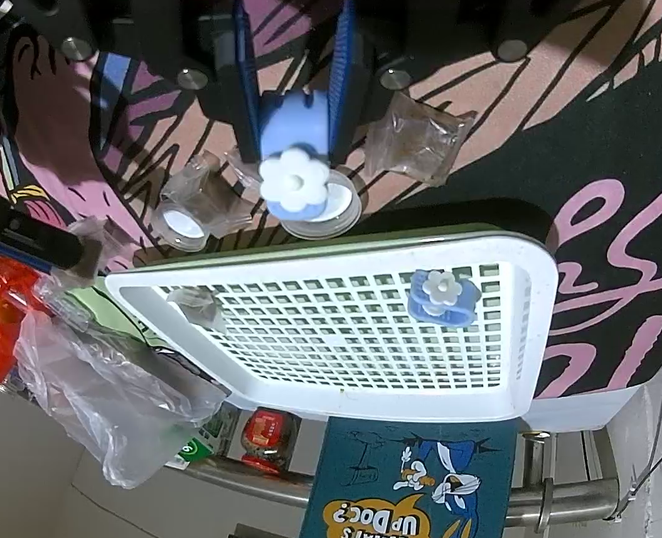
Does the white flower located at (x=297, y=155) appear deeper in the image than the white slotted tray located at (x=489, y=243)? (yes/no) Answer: no
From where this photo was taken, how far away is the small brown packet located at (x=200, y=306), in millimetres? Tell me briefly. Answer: Approximately 284mm.
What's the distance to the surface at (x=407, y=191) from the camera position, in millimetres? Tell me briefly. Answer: 190mm or so.
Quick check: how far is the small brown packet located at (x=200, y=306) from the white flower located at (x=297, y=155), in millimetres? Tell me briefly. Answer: That's roughly 208mm.
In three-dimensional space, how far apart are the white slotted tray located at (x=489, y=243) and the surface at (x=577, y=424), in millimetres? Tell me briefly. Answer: They're about 446mm apart.
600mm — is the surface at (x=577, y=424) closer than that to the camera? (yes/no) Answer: yes
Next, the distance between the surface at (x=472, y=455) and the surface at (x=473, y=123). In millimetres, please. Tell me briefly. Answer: Best guess: 417mm.
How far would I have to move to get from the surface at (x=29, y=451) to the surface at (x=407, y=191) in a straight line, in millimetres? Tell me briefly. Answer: approx 2723mm
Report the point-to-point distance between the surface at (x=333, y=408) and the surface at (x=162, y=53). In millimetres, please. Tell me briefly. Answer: That's roughly 391mm.
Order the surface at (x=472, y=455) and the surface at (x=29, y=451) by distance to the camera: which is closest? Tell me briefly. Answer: The surface at (x=472, y=455) is nearer.
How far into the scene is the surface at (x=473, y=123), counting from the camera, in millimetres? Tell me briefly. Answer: Somewhere near 149mm.
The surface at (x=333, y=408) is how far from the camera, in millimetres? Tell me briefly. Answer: Maybe 401mm.
